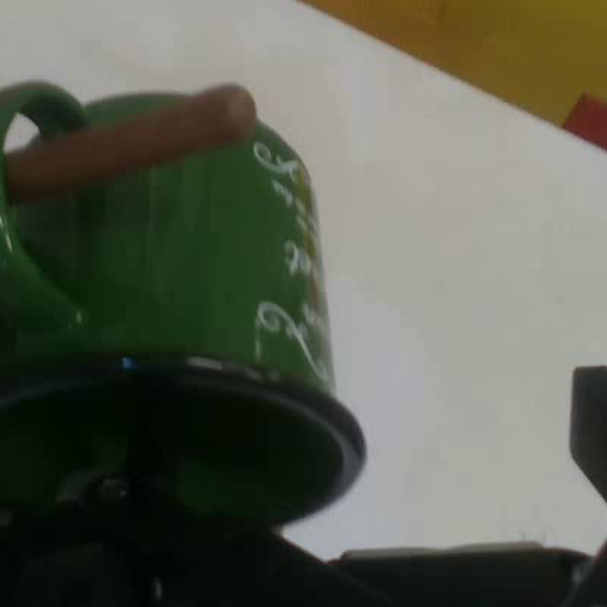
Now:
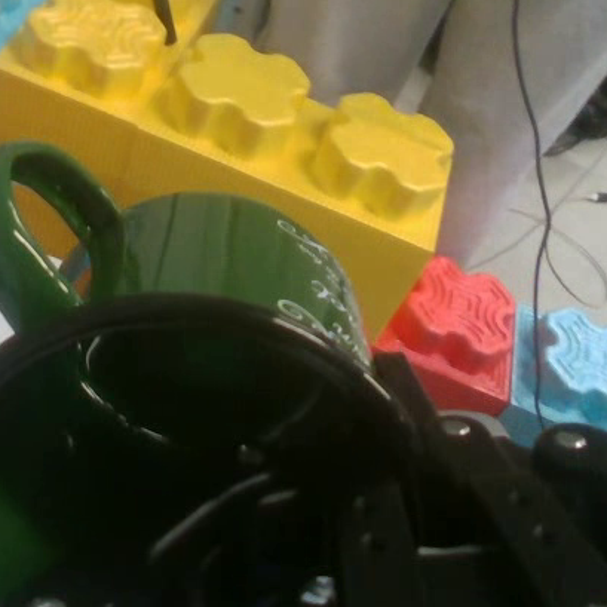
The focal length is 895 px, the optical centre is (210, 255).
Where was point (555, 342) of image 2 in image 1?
out of view
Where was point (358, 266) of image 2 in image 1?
out of view
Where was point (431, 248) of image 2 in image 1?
out of view
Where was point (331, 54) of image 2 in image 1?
out of view
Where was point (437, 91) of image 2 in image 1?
out of view
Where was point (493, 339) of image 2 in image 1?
out of view
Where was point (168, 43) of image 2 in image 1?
out of view
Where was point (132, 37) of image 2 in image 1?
out of view
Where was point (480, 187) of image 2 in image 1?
out of view
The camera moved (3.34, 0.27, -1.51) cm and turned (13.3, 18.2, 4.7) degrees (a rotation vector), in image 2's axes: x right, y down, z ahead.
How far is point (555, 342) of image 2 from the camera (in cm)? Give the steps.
Same point in image 1: out of view, so can't triangulate
Depth ≈ 106.5 cm
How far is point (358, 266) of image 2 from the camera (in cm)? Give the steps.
Same point in image 1: out of view, so can't triangulate
Depth ≈ 97.9 cm
